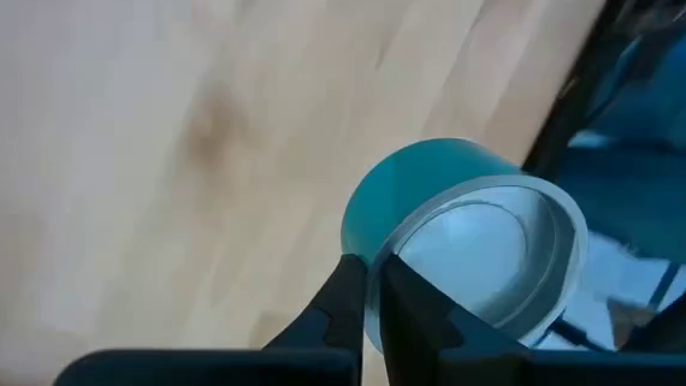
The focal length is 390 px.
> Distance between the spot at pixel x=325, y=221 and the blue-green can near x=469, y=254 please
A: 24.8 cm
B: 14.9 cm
B
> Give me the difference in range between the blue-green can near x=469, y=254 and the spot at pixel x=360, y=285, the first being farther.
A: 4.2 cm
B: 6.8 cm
A
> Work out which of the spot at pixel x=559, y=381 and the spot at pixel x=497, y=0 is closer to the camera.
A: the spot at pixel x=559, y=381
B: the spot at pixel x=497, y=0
A
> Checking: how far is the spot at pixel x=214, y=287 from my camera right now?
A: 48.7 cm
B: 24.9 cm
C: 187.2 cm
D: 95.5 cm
B
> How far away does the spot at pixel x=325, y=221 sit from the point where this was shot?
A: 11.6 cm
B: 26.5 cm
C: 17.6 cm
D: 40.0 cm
B
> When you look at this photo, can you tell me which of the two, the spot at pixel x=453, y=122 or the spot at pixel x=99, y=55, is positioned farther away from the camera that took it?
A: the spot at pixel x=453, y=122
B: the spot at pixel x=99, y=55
A
